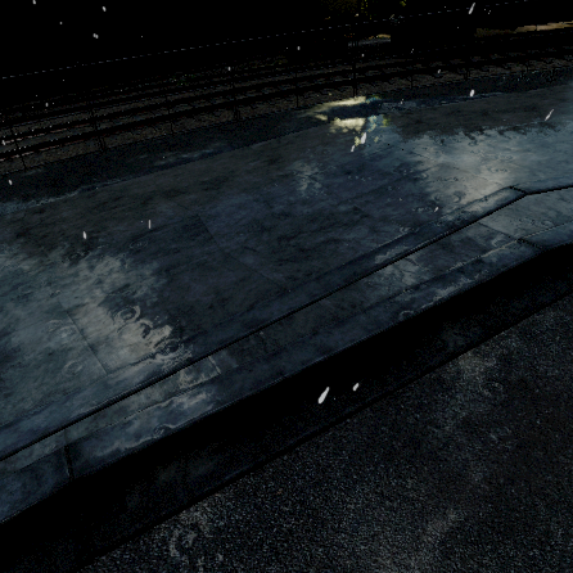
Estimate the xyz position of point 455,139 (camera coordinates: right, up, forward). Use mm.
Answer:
(3279, 2936, 8220)

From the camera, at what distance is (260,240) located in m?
5.39

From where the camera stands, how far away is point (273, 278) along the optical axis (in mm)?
4687

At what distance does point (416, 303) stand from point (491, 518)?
71.2 inches

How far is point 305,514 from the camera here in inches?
116

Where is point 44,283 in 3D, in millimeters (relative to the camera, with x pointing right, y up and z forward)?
(-3017, 49, 4831)

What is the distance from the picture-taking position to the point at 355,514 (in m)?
2.94

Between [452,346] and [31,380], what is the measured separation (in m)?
3.83

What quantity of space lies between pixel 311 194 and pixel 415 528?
4.71 m

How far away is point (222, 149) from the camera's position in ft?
31.0

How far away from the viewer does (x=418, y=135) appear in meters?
8.60

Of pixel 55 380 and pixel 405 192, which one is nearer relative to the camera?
pixel 55 380

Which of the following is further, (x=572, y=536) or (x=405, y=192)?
(x=405, y=192)

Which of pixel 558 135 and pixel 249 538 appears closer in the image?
pixel 249 538

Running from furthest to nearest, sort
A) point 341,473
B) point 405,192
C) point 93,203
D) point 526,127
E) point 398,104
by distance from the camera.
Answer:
point 398,104 → point 526,127 → point 93,203 → point 405,192 → point 341,473

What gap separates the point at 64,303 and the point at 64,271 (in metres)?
0.76

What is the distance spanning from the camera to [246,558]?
108 inches

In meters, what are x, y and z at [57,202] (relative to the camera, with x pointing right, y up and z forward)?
(-4.20, 1.55, 6.96)

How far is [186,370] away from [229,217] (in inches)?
117

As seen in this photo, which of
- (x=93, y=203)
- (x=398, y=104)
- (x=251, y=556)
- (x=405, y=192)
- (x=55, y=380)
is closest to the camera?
(x=251, y=556)

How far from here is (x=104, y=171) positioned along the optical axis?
8715 millimetres

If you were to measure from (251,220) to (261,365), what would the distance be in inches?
111

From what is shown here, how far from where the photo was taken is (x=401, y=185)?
6.56m
